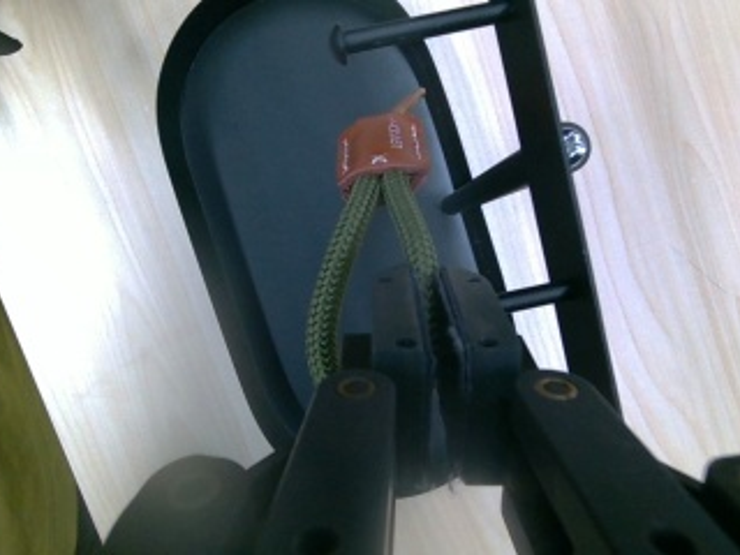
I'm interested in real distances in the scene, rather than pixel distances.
Quick check: how far is pixel <61, 163> from pixel <91, 237>? No need to be exact. Spell it out.
Forty-six millimetres

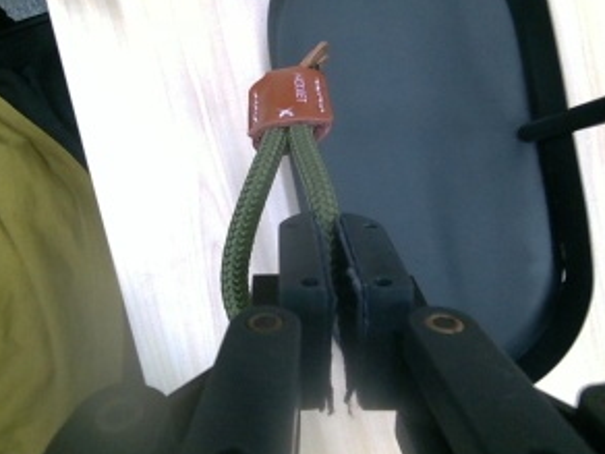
Quick check: how far is pixel <81, 316> from pixel <150, 278>? No need to be exact. Spell it out.
Eighty-four millimetres

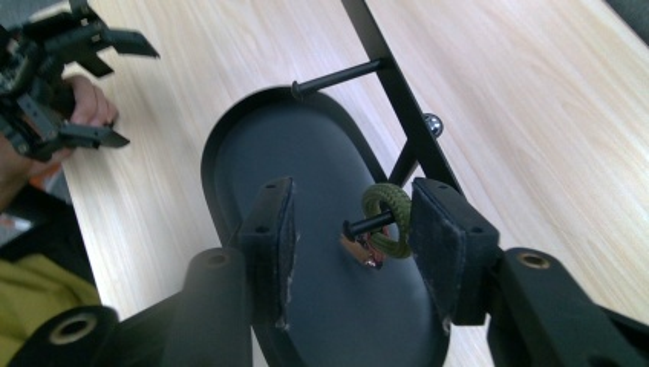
Quick check: how far is pixel <195, 83> from pixel <614, 168>? No need to be exact. Spell it out.
Four hundred twenty-five millimetres

